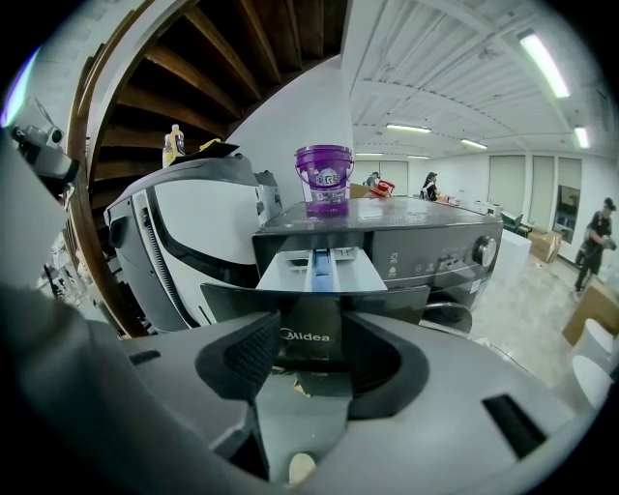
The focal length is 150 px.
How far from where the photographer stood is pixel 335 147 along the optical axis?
0.329 metres

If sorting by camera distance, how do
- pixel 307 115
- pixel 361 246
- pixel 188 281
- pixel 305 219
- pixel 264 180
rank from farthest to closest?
pixel 307 115, pixel 264 180, pixel 188 281, pixel 305 219, pixel 361 246

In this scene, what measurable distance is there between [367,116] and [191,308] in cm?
448.2

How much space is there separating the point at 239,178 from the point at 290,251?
0.395 meters

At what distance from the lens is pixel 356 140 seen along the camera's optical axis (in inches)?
160.37

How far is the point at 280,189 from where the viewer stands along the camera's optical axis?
154.2cm

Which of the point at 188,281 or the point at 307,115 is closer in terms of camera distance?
the point at 188,281

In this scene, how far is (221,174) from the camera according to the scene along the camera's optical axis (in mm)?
395

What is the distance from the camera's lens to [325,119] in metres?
1.331

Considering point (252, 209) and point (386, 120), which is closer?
point (252, 209)

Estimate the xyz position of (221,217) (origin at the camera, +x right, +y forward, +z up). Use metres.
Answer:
(-0.281, 0.404, 0.084)

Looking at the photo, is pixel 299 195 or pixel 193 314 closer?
pixel 193 314

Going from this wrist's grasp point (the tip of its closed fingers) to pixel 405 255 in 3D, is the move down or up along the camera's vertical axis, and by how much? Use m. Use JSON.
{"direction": "up", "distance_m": 0.034}

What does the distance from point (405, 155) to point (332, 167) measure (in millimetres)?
6812

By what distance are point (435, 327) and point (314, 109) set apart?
1984mm

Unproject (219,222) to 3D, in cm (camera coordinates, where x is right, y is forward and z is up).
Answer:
(-28.7, 40.4, 6.6)

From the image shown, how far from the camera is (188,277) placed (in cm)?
39.1

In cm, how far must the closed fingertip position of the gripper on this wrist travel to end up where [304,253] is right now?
13.9

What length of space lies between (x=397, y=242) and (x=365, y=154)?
620.5 cm

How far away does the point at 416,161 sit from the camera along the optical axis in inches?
192.28

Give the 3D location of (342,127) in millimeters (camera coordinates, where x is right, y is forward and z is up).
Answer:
(347, 1374, 1324)

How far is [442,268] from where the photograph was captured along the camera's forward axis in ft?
0.735

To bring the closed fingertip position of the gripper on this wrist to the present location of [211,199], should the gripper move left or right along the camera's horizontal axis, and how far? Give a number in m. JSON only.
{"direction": "left", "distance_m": 0.294}

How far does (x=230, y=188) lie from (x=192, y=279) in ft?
1.068

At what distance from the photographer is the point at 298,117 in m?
1.303

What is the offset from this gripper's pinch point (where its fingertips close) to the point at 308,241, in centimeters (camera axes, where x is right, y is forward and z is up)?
(0.0, 12.8, 5.8)

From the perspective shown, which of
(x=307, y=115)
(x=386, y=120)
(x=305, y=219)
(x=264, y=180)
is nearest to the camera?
(x=305, y=219)
